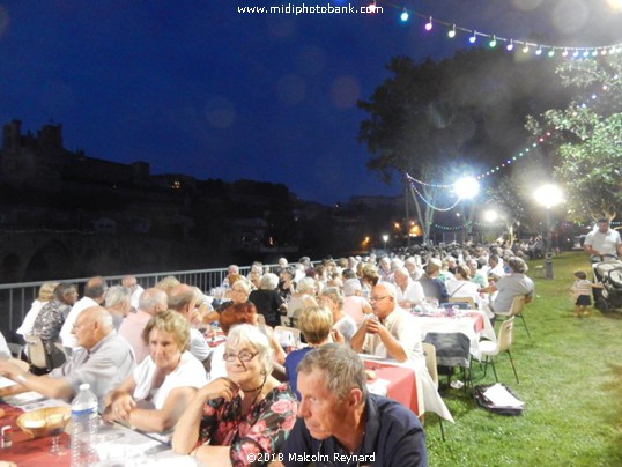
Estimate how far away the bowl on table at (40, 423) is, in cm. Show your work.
Opposite edges: (17, 423), (70, 416)
True span: about 27.3 cm
Span in pixels = sqrt((70 - 17)^2 + (423 - 416)^2) = 53 px
Focal length: about 410 px
Depth = focal length * true span / span in pixels = 410 * 27.3 / 53 = 211.2 cm
